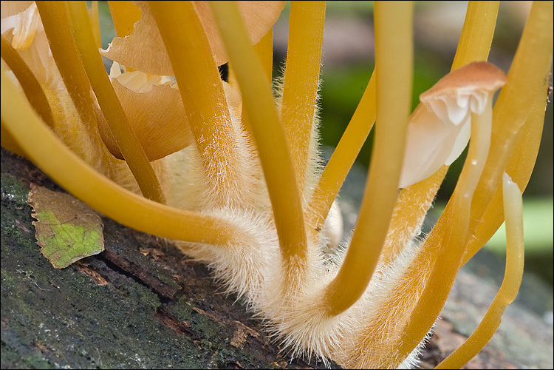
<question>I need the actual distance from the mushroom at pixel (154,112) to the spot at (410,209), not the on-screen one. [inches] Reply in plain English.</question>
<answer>The spot at (410,209) lies at a distance from the mushroom at pixel (154,112) of about 1.9 inches.</answer>
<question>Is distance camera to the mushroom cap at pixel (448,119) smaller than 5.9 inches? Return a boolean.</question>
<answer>true</answer>
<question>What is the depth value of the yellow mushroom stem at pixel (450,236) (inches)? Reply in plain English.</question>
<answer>From the lens, the yellow mushroom stem at pixel (450,236) is about 4.4 inches away.</answer>
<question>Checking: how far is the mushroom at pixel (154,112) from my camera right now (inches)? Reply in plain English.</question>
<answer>The mushroom at pixel (154,112) sits 4.7 inches from the camera.</answer>
